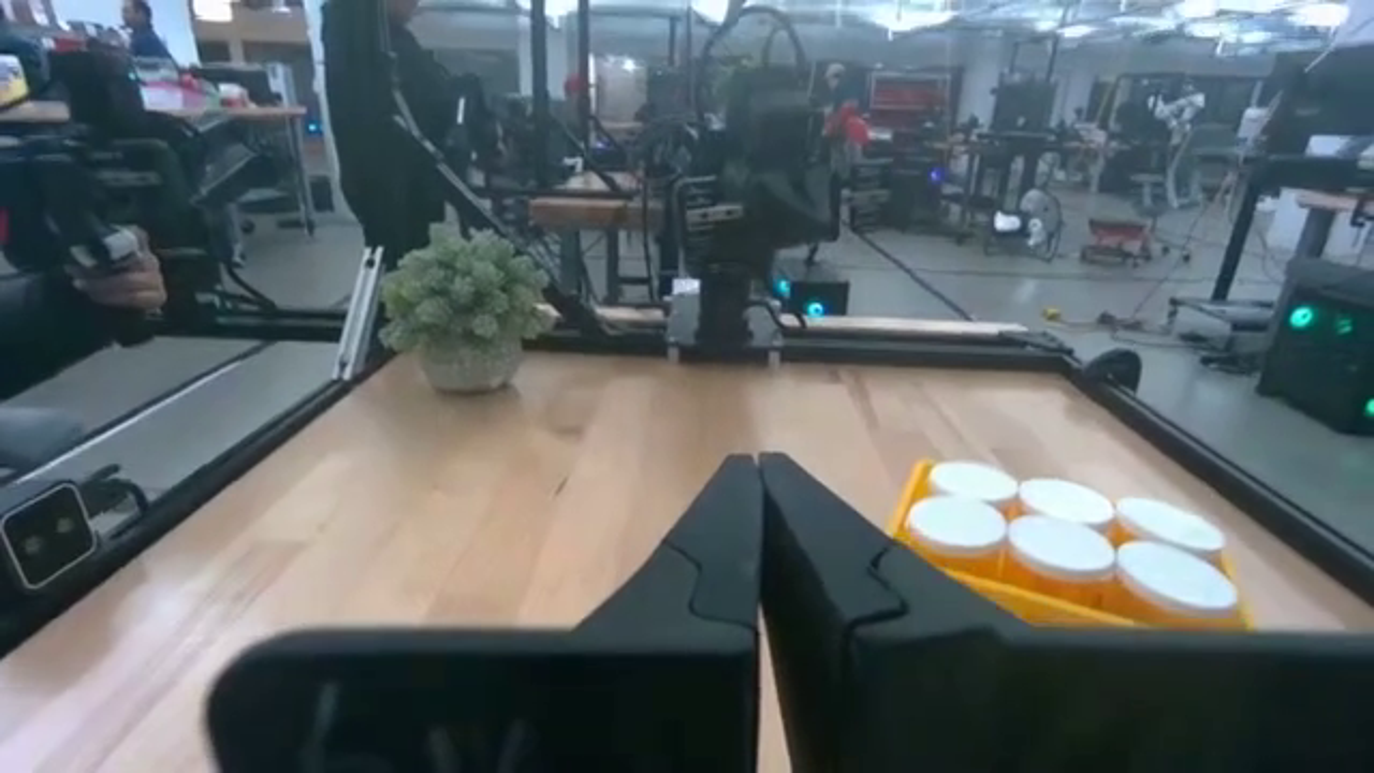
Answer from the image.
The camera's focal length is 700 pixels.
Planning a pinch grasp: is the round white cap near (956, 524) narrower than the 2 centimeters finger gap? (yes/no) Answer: no
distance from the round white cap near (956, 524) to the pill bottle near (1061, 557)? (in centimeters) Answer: Close to 4.6 centimeters.
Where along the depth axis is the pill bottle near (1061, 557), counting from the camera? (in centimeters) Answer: It's roughly 31.0 centimeters from the lens.
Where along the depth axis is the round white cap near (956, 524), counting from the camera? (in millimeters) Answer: Around 334 millimeters.
